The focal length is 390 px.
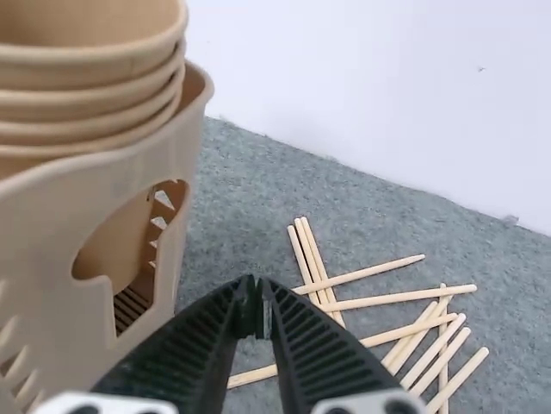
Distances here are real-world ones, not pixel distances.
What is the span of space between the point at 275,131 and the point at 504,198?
0.827ft

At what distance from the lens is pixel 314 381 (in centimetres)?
8.6

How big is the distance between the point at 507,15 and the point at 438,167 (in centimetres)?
15.1

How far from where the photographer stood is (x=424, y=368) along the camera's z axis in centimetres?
26.4

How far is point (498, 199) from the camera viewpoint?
415 mm

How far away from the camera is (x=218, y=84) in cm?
41.1

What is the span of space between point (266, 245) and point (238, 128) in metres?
0.159

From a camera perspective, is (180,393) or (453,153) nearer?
(180,393)

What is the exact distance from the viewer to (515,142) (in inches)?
14.83

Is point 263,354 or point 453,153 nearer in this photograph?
point 263,354

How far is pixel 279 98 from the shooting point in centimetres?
40.1

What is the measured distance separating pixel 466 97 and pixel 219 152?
237mm

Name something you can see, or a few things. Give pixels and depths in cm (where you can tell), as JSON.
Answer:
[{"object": "basket", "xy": [68, 224]}, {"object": "chopsticks", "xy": [378, 300], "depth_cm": 29.6}]

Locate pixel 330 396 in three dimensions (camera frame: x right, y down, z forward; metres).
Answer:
(0.012, 0.040, 0.081)

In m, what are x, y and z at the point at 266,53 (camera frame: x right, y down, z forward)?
(-0.007, -0.147, 0.377)

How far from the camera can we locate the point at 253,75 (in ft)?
1.283

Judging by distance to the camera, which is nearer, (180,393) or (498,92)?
(180,393)

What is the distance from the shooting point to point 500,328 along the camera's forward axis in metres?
0.302
